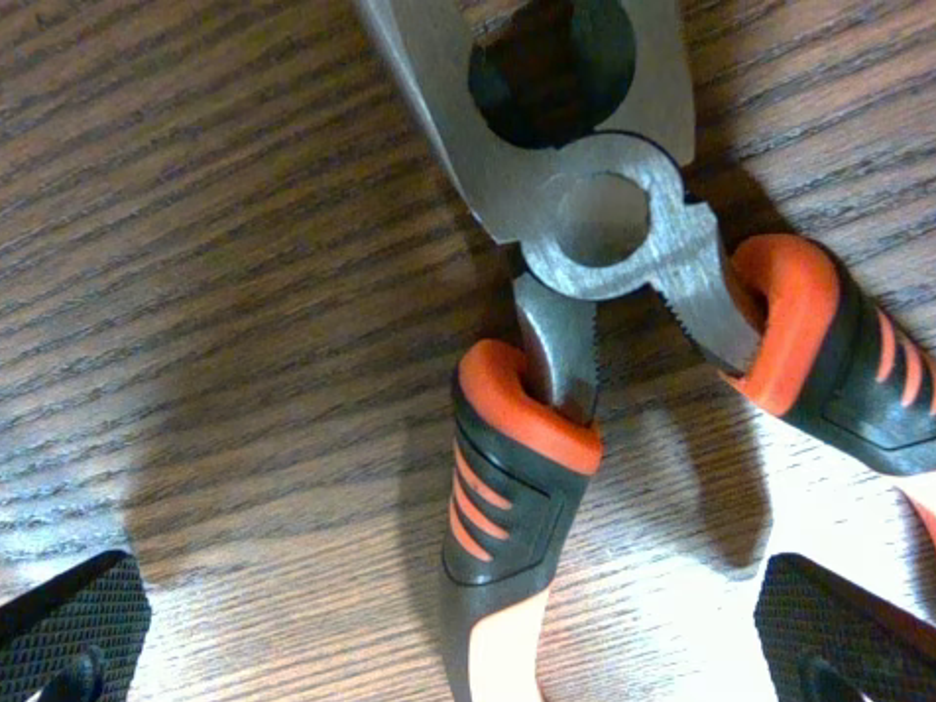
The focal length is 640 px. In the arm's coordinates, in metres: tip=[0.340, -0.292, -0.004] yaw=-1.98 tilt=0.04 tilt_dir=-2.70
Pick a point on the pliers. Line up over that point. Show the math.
Pliers: pixel (811, 351)
Going straight down, the gripper lands at: (447, 585)
Gap right in the image ~ 0.037 m
Gap up in the image ~ 0.045 m
Image right, in the arm's axes = (cos(yaw), sin(yaw)) = (cos(-1.98), sin(-1.98)) = (-0.398, -0.917)
Image up, in the arm's axes = (-sin(yaw), cos(yaw)) = (0.917, -0.398)
Move = gap right * image right + gap up * image up = 0.037 * (-0.398, -0.917) + 0.045 * (0.917, -0.398) = (0.027, -0.052) m
New position = tip + move = (0.340, -0.292) + (0.027, -0.052) = (0.367, -0.344) m
Distance to move = sqrt(0.027**2 + (-0.052)**2) = 0.059 m
Lined up before the move (within 0.02 m)? 0.059 >= 0.02, so no
